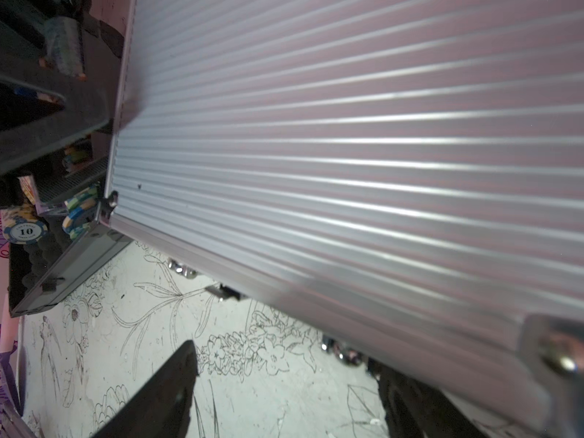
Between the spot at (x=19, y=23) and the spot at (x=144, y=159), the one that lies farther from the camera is the spot at (x=19, y=23).
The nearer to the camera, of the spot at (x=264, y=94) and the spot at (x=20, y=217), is the spot at (x=264, y=94).
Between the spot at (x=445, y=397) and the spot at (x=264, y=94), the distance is 4.0 in.
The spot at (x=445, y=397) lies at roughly 2.6 in from the camera.
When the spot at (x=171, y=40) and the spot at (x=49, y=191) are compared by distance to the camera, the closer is the spot at (x=171, y=40).
